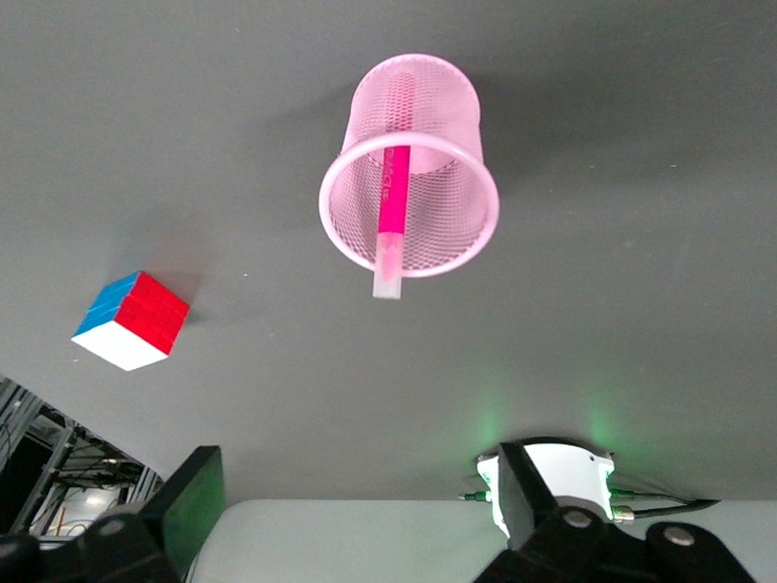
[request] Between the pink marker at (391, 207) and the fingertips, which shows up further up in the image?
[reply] The pink marker at (391, 207)
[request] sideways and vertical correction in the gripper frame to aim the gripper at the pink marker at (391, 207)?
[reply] 0.010 m right / 0.102 m up
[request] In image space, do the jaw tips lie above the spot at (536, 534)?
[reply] Yes
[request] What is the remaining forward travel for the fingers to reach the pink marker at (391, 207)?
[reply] Approx. 0.099 m
